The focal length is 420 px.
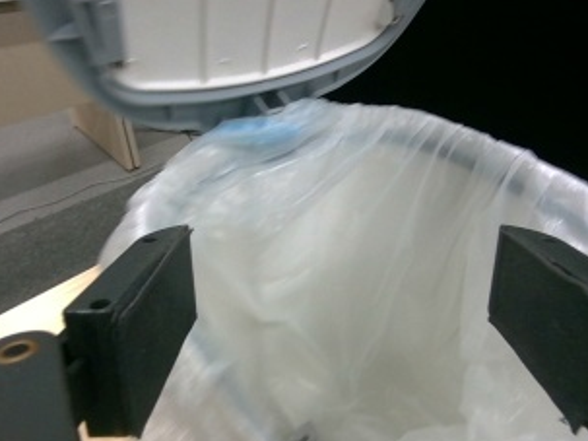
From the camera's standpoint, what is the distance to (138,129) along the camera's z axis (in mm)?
2014

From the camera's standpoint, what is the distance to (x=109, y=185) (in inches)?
66.76

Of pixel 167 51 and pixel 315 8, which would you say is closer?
pixel 167 51

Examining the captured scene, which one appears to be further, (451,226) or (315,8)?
(451,226)

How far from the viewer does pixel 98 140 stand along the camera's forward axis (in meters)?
1.885

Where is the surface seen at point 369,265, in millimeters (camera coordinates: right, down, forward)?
(48, 28, 266)

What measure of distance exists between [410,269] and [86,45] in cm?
20.5

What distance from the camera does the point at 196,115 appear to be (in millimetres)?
207

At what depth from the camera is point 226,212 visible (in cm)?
21.1

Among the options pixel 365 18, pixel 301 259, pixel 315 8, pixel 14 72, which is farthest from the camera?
pixel 14 72

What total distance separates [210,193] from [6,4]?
1419 mm

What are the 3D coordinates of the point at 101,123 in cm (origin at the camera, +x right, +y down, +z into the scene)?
(-78.8, -39.9, 175.2)

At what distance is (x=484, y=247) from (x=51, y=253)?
1.481 meters

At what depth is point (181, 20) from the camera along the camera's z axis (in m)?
0.169

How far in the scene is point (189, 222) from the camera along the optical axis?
0.193m

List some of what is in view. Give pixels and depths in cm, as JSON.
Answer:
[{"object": "lined bin", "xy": [363, 278], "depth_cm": 26.9}]

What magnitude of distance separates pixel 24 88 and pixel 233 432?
1.579 m

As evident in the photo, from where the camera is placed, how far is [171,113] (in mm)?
197
